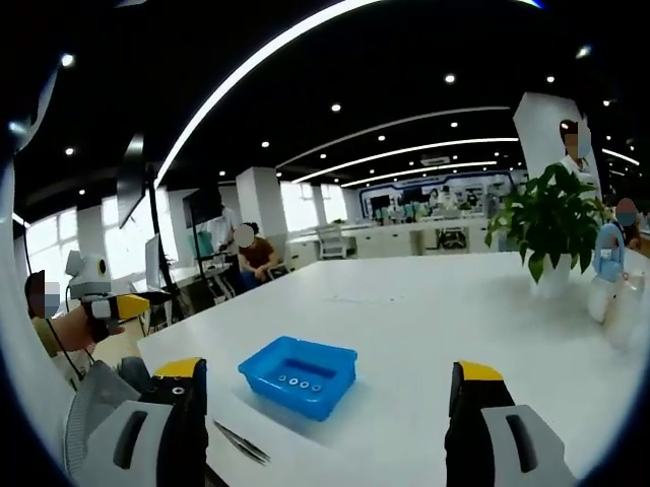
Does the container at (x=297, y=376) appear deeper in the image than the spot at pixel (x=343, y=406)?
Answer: Yes.
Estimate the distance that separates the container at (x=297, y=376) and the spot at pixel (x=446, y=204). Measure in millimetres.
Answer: 5165 millimetres.
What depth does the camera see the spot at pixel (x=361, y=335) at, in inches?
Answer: 17.7 inches.
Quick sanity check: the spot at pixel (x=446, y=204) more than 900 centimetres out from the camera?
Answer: No.
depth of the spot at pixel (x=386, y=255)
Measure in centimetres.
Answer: 273.8 centimetres.
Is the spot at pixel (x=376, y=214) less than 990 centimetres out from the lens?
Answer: Yes.
